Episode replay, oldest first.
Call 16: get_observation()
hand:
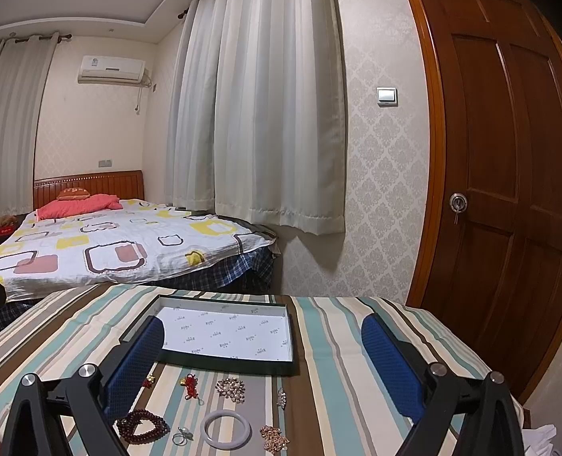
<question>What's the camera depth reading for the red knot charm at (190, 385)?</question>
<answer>Approximately 30.9 centimeters.</answer>
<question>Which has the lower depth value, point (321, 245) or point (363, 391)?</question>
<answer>Point (363, 391).</answer>
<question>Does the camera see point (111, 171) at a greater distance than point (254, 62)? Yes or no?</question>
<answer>Yes.</answer>
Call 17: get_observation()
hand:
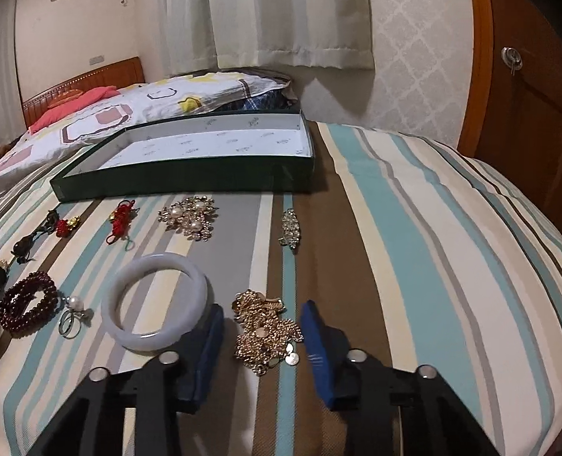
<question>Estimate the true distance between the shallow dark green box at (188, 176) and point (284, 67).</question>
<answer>Approximately 98.0 centimeters.</answer>
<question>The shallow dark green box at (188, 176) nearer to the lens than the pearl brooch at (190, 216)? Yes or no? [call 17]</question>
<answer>No.</answer>
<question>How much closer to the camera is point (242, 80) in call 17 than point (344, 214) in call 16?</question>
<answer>19.3 centimeters.</answer>
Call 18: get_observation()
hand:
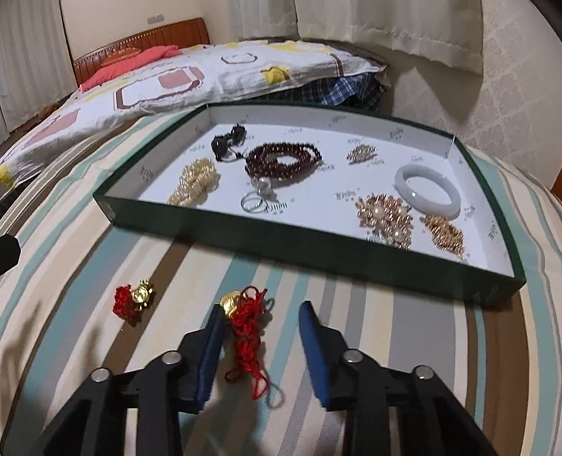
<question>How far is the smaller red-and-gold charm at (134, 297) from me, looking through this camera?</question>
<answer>Approximately 12.6 centimeters.</answer>
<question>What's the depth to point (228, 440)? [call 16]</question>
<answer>Approximately 22.6 centimeters.</answer>
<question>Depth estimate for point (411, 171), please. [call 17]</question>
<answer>Approximately 27.4 centimeters.</answer>
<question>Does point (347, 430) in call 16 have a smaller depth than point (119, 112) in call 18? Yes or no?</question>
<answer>Yes.</answer>
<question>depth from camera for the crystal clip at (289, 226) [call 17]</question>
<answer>Approximately 18.2 centimeters.</answer>
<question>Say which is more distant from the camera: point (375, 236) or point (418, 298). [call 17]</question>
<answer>Point (375, 236).</answer>
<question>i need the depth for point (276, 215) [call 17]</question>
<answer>Approximately 19.5 centimeters.</answer>
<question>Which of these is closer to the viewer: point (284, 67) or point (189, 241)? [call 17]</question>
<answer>Point (189, 241).</answer>
